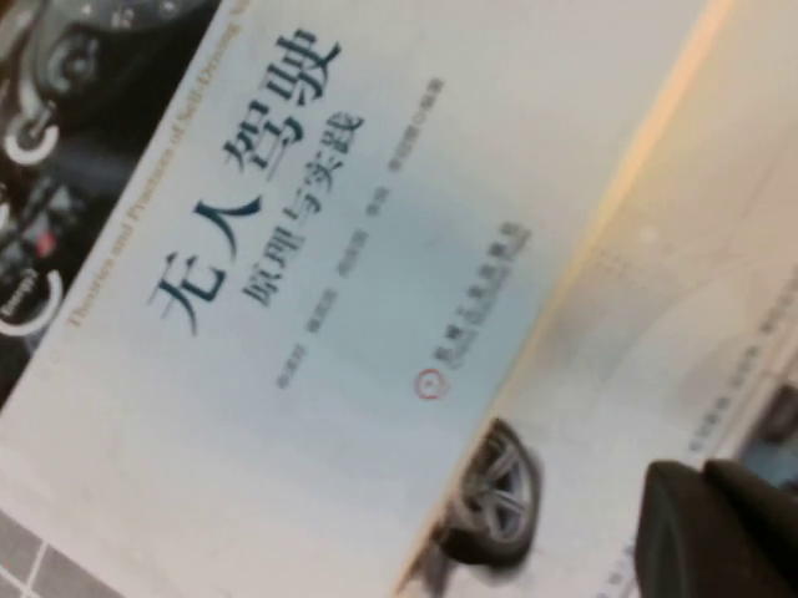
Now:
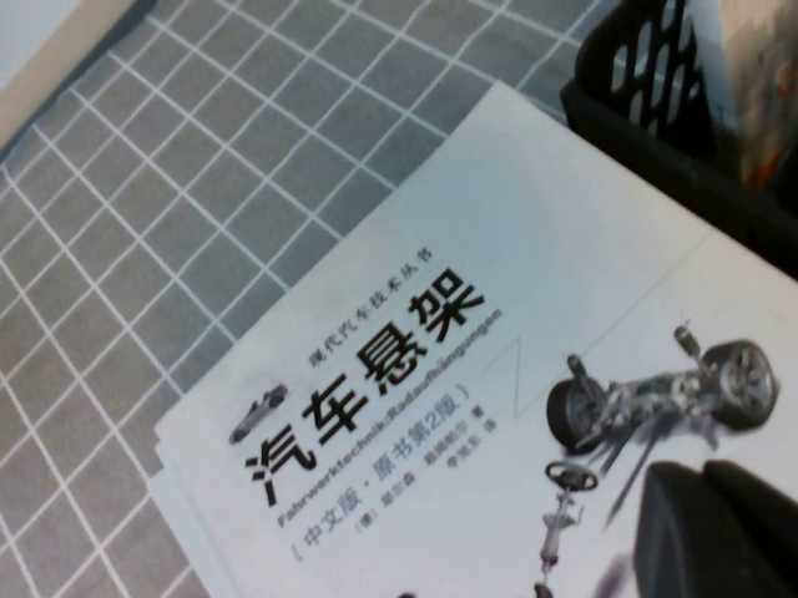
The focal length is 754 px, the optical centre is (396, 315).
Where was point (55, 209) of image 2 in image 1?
out of view
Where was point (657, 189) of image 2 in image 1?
out of view
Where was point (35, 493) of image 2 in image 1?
out of view
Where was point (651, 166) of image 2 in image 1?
out of view
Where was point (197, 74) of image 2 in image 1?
out of view
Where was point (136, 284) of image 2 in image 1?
out of view
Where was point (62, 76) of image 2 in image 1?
out of view
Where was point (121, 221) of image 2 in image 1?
out of view
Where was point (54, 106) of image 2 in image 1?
out of view
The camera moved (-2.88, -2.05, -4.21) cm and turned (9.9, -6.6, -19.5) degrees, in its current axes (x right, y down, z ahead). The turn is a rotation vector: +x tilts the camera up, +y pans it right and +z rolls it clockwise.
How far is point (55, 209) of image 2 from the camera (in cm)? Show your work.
Match in image 1: out of view, so can't triangulate
Estimated depth ~ 49.6 cm
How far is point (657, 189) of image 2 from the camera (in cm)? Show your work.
Match in image 1: out of view, so can't triangulate
Estimated depth ~ 25.8 cm
